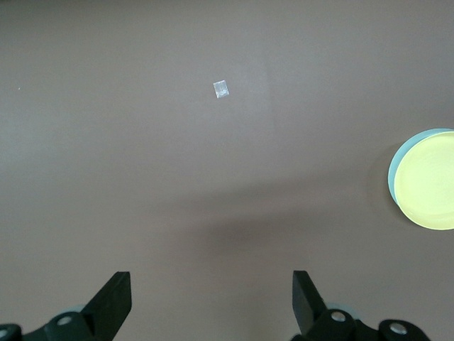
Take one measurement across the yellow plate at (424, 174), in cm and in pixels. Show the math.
True span ≈ 17.3 cm
Opposite edges: (424, 139), (424, 226)
Span in the image = 226 - 139 = 87 px
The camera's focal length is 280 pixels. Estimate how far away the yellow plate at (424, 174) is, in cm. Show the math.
Depth = focal length · true span / span in the image = 280 · 17.3 / 87 = 55.7 cm
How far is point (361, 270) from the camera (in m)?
0.58
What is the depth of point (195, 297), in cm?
62.1
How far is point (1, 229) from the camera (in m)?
0.62
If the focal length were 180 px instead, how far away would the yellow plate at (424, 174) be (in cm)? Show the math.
Depth = focal length · true span / span in the image = 180 · 17.3 / 87 = 35.8 cm
